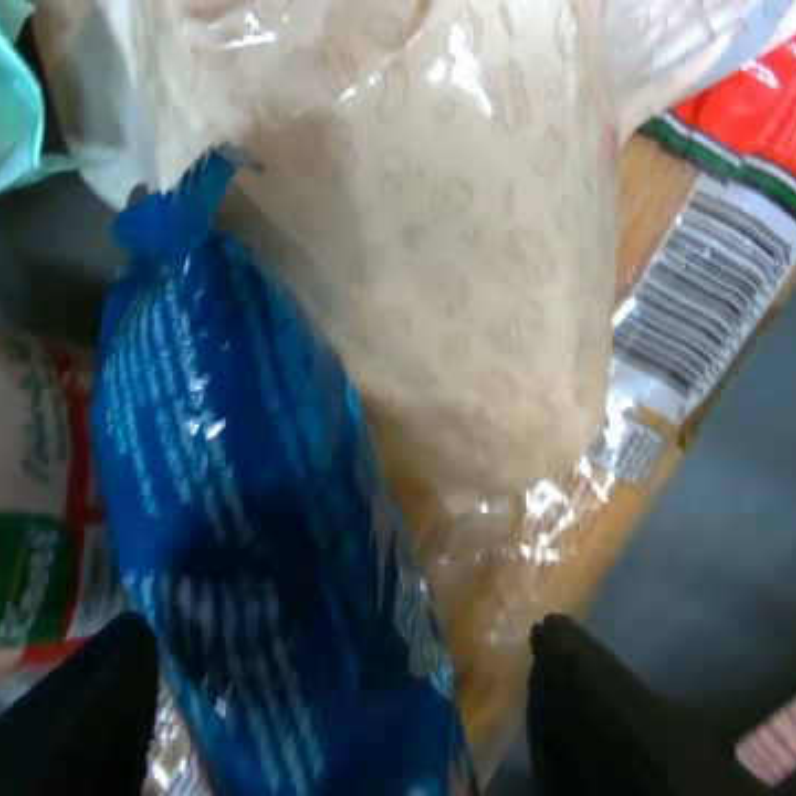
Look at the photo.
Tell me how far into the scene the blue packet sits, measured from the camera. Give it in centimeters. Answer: 8.5
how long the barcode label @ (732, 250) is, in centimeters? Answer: 4.4
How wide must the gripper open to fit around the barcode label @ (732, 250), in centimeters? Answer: 2.4
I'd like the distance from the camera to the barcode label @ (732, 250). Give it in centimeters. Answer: 13.5
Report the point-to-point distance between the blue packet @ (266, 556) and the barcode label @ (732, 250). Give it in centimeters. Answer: 10.8
